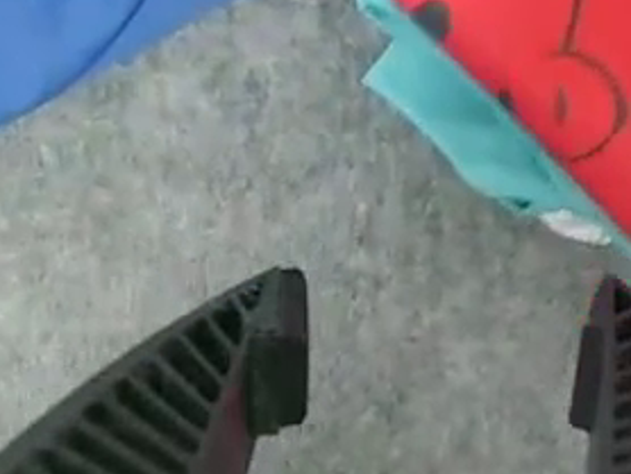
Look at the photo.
The distance of the teal shirt seen at column 480, row 130 from the surface at column 160, row 178 is about 8.7 centimetres.
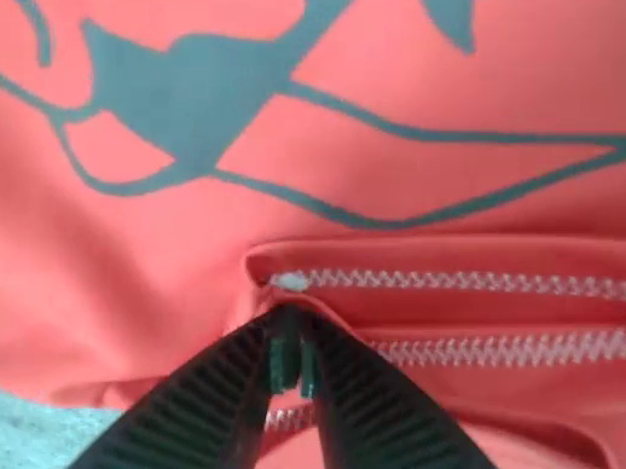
The distance of the surface at column 492, row 103 from the surface at column 158, row 244 is about 7.1 centimetres.
